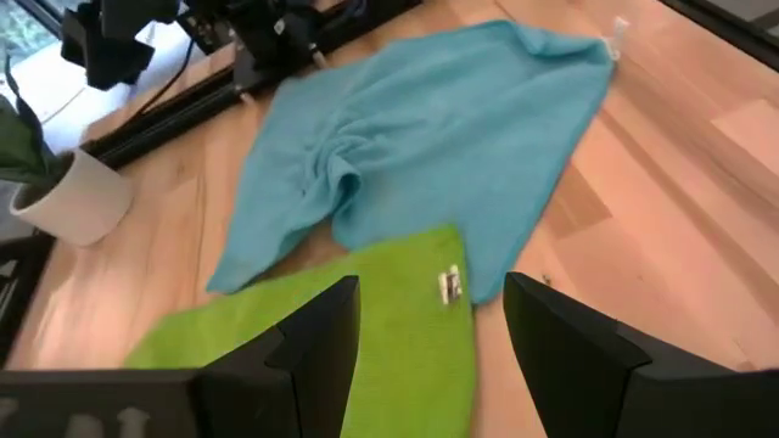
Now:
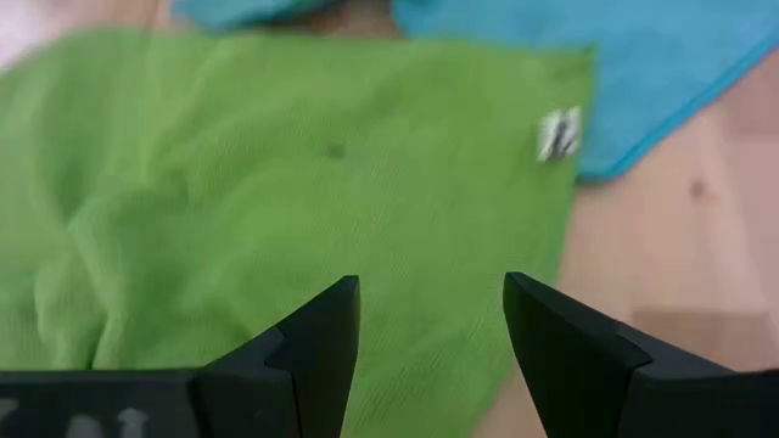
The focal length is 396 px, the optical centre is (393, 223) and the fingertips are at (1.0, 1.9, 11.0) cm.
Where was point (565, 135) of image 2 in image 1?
[453, 284]
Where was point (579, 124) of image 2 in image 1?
[461, 272]
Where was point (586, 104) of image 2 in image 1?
[462, 257]
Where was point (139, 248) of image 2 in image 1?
out of view
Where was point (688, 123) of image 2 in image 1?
[530, 237]
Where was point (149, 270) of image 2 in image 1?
out of view
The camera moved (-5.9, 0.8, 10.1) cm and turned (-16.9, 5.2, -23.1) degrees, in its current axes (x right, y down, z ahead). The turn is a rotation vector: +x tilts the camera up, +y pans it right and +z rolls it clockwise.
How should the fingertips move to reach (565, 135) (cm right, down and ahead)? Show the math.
In image 1: (453, 284)
Lens distortion: small
Without the rotation = (453, 284) rotated by (16.9, -5.2, 23.1) degrees = (412, 181)
Shift in x = 412 - 565 = -153 px
Pixels from centre = 412 - 393 = 19 px
Depth = (focal length * move right - pixels from centre * move ahead) / shift = (396 * (-5.9) - 19 * 10.1) / (-153) = (-2336.4 - 191.9) / (-153) = -2528.3 / (-153) = 16.5 cm
Right of the camera = (x - centre x) * depth / focal length = (565 - 393) * 16.5 / 396 = 7.2 cm
Down from the camera = (y - centre y) * depth / focal length = (135 - 223) * 16.5 / 396 = -3.7 cm
Offset = (right, down, depth) - fingertips = (7.2, -3.7, 16.5) - (1.0, 1.9, 11.0) = (6.2, -5.6, 5.5) cm
Would the fingertips close on that exact spot? no
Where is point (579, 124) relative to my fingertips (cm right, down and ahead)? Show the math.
In image 1: (461, 272)
Lens distortion: small
Without the rotation = (461, 272) rotated by (16.9, -5.2, 23.1) degrees = (424, 173)
Shift in x = 424 - 579 = -155 px
Pixels from centre = 424 - 393 = 31 px
Depth = (focal length * move right - pixels from centre * move ahead) / shift = (396 * (-5.9) - 31 * 10.1) / (-155) = (-2336.4 - 313.1) / (-155) = -2649.5 / (-155) = 17.1 cm
Right of the camera = (x - centre x) * depth / focal length = (579 - 393) * 17.1 / 396 = 8.0 cm
Down from the camera = (y - centre y) * depth / focal length = (124 - 223) * 17.1 / 396 = -4.3 cm
Offset = (right, down, depth) - fingertips = (8.0, -4.3, 17.1) - (1.0, 1.9, 11.0) = (7.0, -6.2, 6.1) cm
Would the fingertips close on that exact spot? no
